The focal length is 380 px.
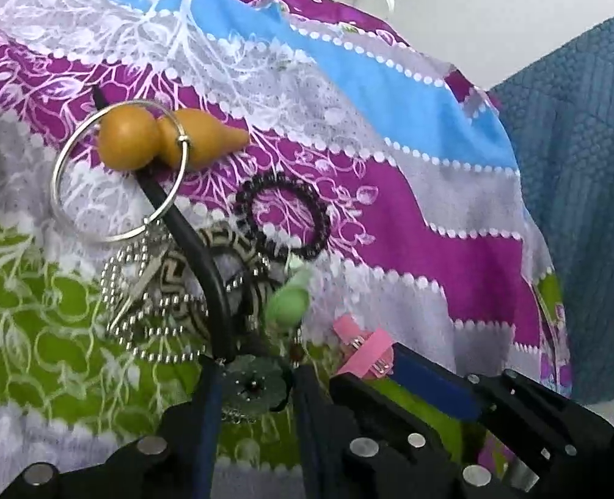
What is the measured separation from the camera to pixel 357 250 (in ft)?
0.689

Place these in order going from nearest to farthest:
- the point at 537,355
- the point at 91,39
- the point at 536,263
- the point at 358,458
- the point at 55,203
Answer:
the point at 358,458
the point at 55,203
the point at 91,39
the point at 537,355
the point at 536,263

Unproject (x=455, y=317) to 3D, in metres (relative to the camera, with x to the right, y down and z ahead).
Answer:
(0.105, 0.045, 0.247)

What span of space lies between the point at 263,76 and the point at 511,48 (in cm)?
37.4

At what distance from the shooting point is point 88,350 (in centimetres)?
11.6

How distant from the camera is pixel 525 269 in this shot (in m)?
0.303

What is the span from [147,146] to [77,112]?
0.059 meters

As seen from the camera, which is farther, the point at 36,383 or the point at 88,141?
the point at 88,141

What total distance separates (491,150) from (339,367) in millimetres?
200

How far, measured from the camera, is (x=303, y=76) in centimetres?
20.4

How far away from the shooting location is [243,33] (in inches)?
8.17

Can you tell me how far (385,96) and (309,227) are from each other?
132 mm

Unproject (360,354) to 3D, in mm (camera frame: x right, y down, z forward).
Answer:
(25, 47, 165)

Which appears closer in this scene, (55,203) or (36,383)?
(36,383)

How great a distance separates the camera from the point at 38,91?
137mm

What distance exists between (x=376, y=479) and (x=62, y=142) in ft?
0.579

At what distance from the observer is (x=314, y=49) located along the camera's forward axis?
241 millimetres

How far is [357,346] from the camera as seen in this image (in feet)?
0.562

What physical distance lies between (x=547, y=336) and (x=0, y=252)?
0.381 meters

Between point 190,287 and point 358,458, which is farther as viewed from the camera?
point 190,287

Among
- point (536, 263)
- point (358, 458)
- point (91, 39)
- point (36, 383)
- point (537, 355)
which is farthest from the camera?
point (536, 263)

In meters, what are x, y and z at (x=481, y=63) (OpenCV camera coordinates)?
(0.245, -0.253, 0.429)

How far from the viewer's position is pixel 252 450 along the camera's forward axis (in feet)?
0.457
